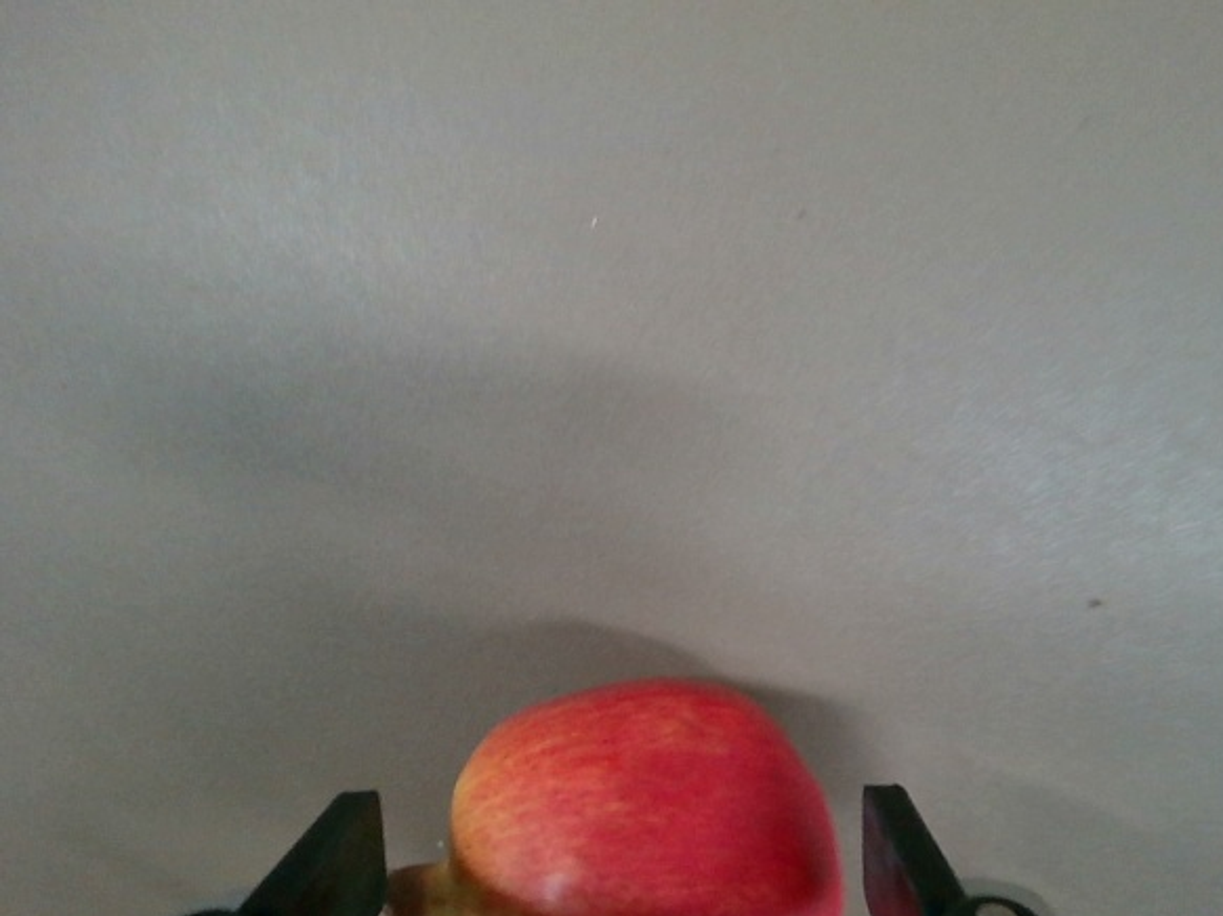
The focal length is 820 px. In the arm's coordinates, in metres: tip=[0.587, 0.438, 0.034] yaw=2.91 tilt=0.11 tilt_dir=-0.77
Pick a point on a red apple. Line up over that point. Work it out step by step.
Red apple: at (641, 841)
Going straight down, the gripper lands at: (624, 803)
Gap right in the image ≈ 0.008 m
Gap up in the image ≈ 0.007 m (as if seen from straight overhead; perspective puts the point's pixel below the landing spot)
Image right, in the arm's axes = (cos(yaw), sin(yaw)) = (cos(2.91), sin(2.91)) = (-0.973, 0.230)
Image up, in the arm's axes = (-sin(yaw), cos(yaw)) = (-0.230, -0.973)
Move = gap right × image right + gap up × image up = 0.008 × (-0.973, 0.230) + 0.007 × (-0.230, -0.973) = (-0.009, -0.005) m
Goal = tip + move = (0.587, 0.438) + (-0.009, -0.005) = (0.578, 0.433) m
Distance to move = √((-0.009)² + (-0.005)²) = 0.010 m
Lined up before the move (within 0.02 m)? 0.010 < 0.02, so yes
